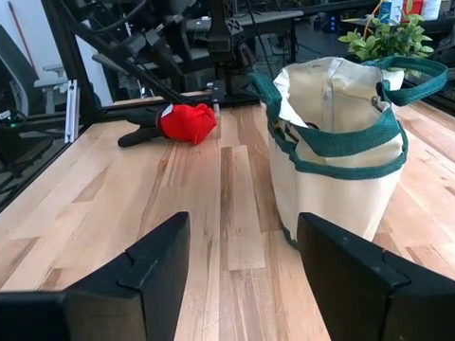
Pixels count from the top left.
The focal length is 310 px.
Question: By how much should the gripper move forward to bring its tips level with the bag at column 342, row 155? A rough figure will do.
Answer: 12 cm in the pointing direction.

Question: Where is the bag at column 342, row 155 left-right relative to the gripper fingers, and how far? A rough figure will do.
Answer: Approximately 8 cm right.

